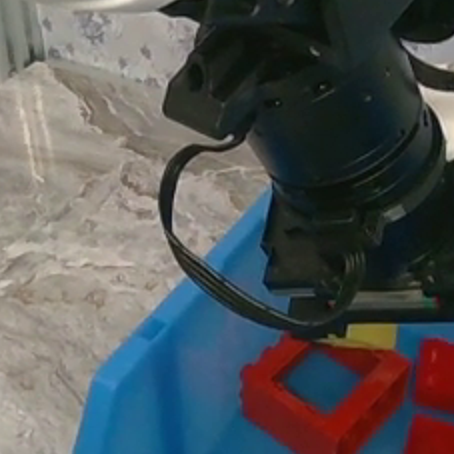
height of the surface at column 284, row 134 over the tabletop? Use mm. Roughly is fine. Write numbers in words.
Two hundred ten millimetres.
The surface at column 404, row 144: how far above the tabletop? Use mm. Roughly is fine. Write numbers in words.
Two hundred millimetres.
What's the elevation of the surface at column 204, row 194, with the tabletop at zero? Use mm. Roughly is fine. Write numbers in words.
Zero millimetres.
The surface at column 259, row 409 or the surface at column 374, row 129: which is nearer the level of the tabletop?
The surface at column 259, row 409.
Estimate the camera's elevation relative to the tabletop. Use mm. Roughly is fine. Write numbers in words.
Three hundred thirty-five millimetres.
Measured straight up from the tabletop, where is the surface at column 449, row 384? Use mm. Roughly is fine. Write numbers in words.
Twenty-two millimetres.
